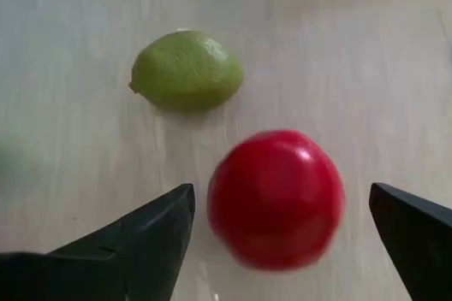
Query: How far to the side of the end effector does the red tomato at pixel (276, 198) lie?
Result: left 4mm
Query: Estimate how much forward motion is left before the fingertips come level with the red tomato at pixel (276, 198).
Result: 8mm
Query: vertical distance from gripper axis to the red tomato at pixel (276, 198) (end-effector frame)?
Result: down 7mm
